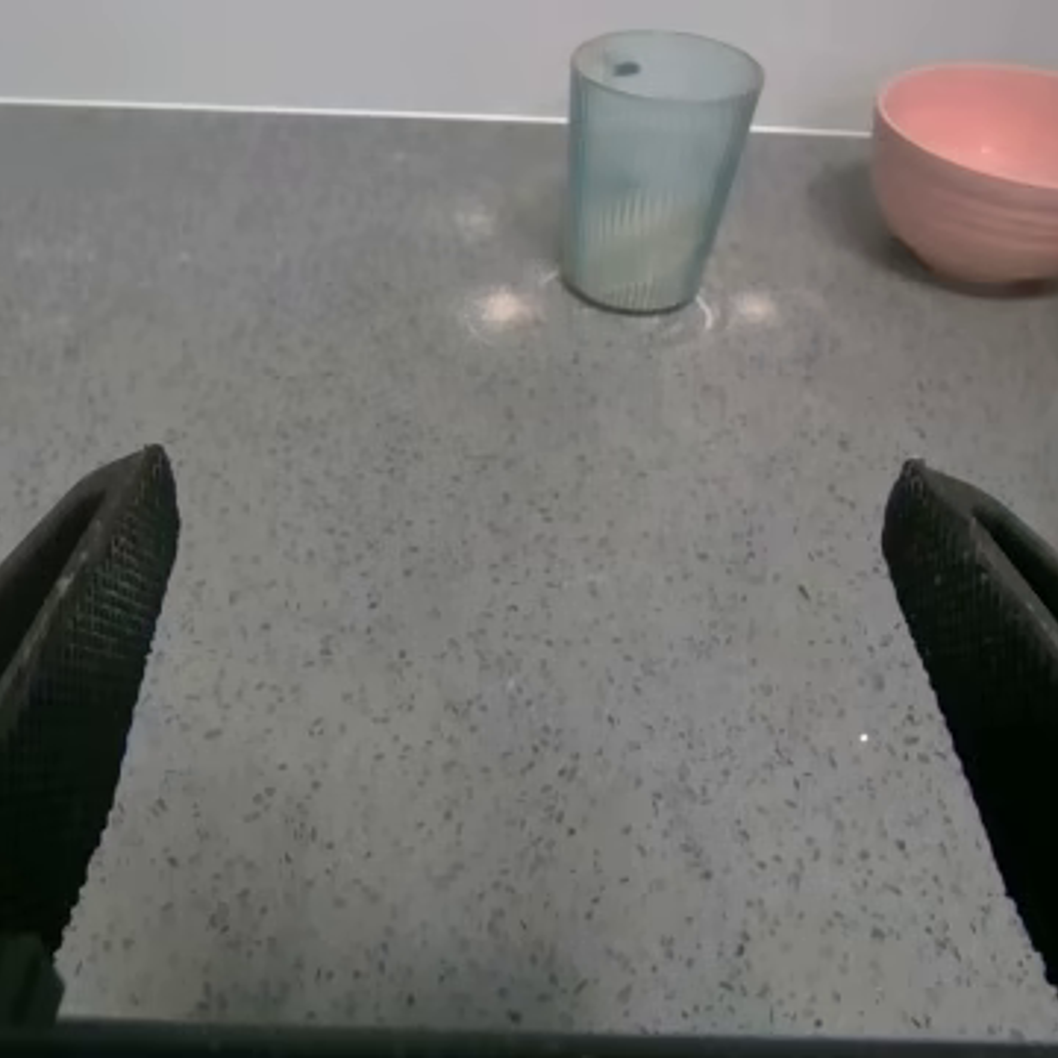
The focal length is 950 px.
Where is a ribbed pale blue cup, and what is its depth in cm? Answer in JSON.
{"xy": [645, 207], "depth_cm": 41.7}
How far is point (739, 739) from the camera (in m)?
0.300
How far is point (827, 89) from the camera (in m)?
0.601
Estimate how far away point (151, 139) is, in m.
0.598
